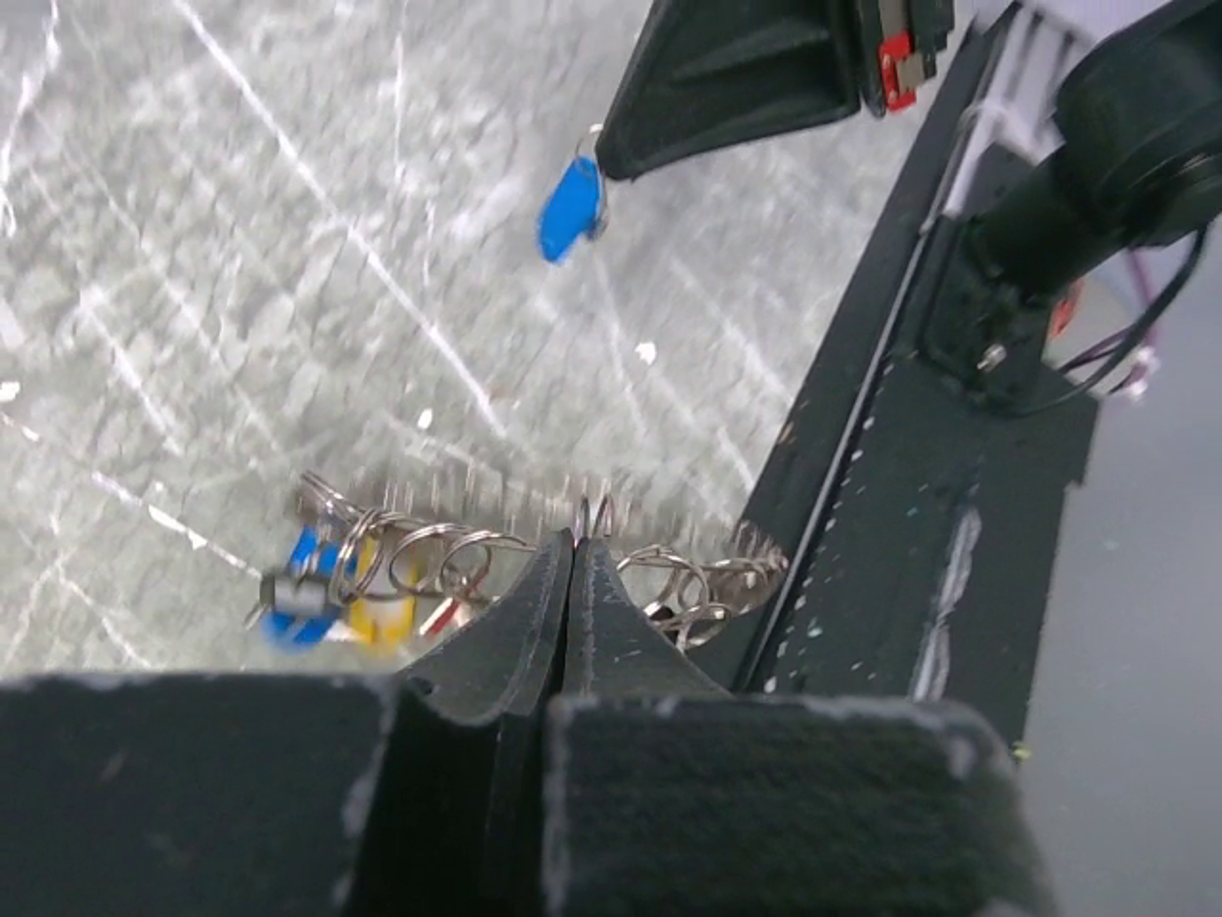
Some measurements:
To fit around the blue-tagged key @ 569,214, the fingers should spread 2 centimeters.
The blue-tagged key @ 569,214 is at a depth of 25 centimeters.
The longest side of the blue-tagged key @ 569,214 is approximately 3 centimeters.
